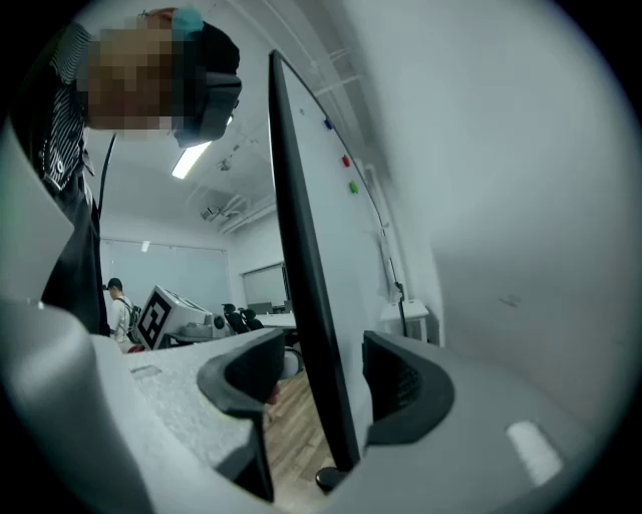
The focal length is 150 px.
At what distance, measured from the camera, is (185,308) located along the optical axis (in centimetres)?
12.8

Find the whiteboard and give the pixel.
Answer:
(302, 252)
